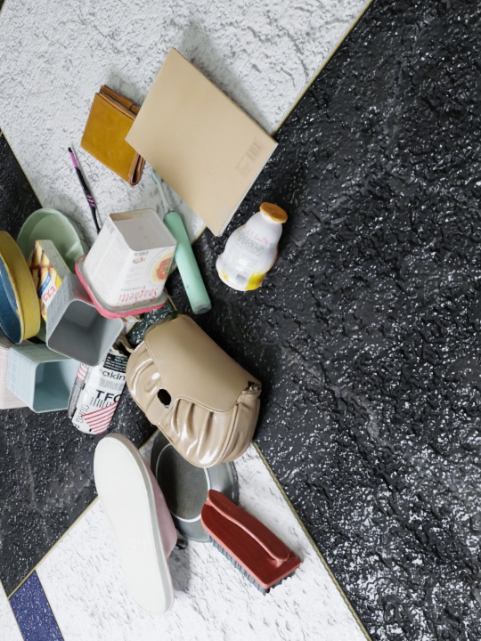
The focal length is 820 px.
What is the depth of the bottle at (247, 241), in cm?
99.2
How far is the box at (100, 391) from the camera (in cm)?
130.3
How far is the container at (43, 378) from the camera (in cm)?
138.6
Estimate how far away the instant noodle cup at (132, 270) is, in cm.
113.4
